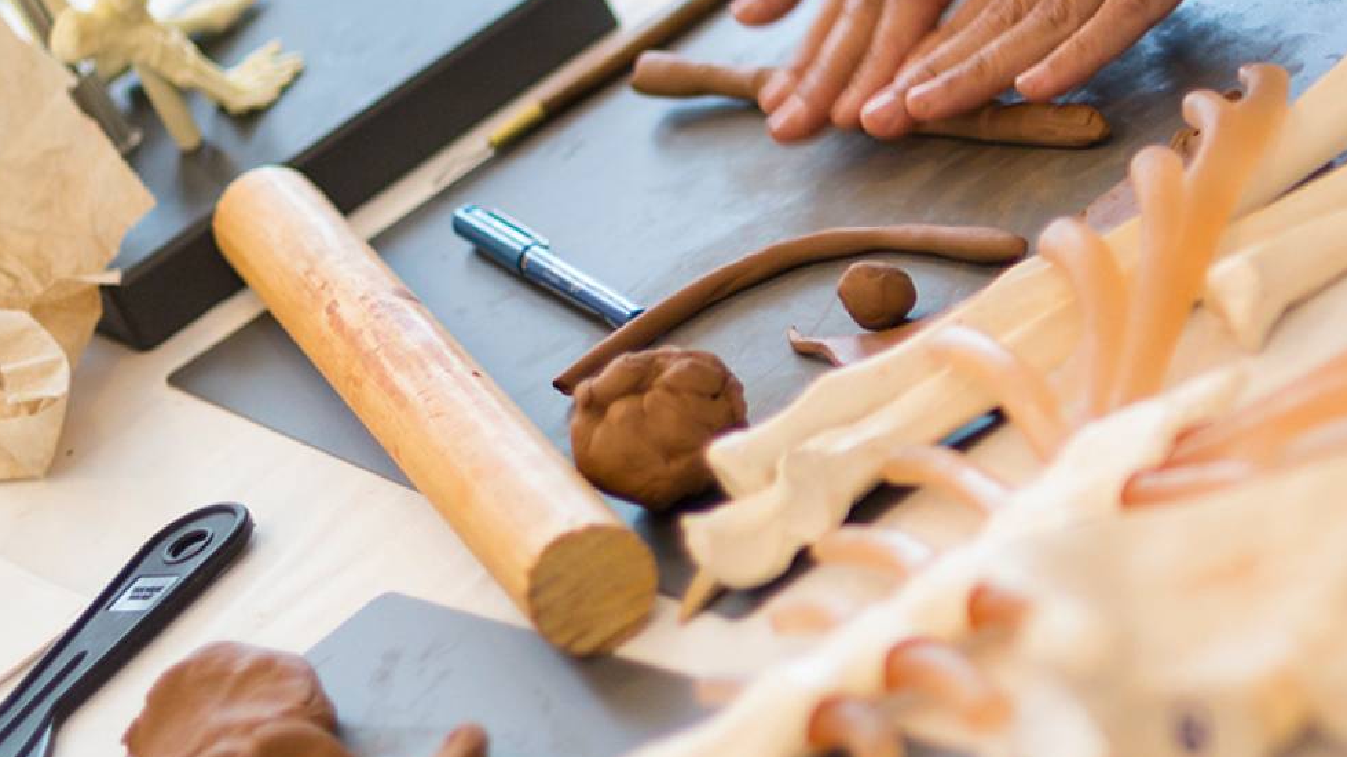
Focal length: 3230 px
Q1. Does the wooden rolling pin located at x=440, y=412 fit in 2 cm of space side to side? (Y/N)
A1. N

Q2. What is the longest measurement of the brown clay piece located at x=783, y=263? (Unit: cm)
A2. It comes to about 14.0 cm.

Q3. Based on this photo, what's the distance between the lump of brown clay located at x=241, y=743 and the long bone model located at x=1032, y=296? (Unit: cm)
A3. Around 22.9 cm.

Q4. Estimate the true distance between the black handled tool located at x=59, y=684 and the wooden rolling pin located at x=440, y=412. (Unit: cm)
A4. It comes to 12.5 cm.

